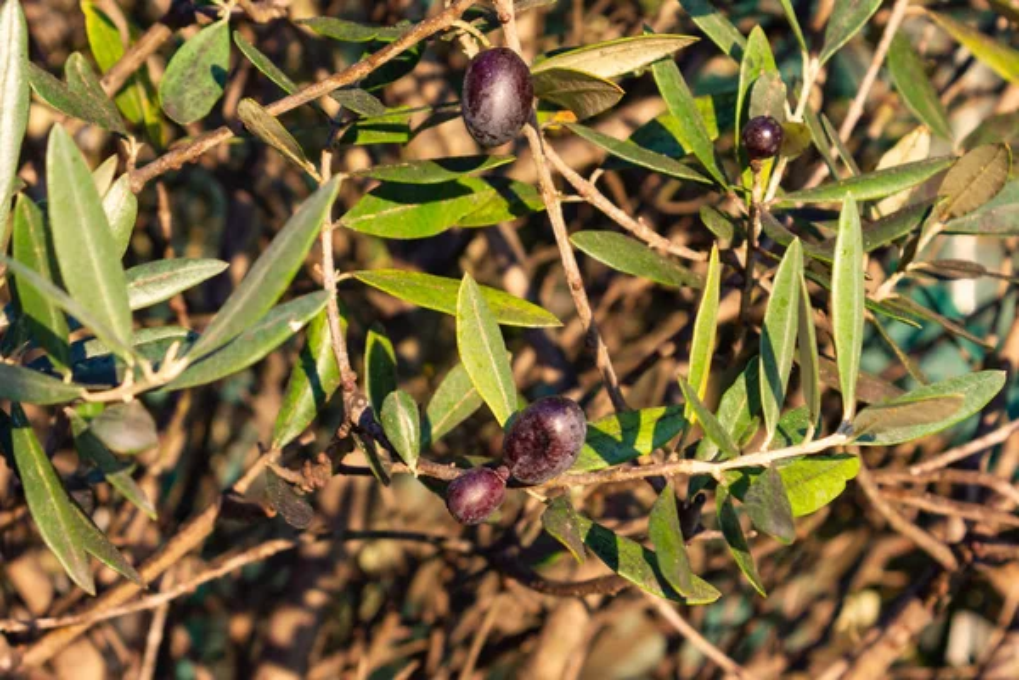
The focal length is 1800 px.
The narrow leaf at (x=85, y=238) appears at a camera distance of 14.0 inches.
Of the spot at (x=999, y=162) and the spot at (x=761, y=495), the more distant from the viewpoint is the spot at (x=999, y=162).
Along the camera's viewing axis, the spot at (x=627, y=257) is 18.5 inches out.
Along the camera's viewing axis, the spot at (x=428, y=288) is 17.7 inches out.
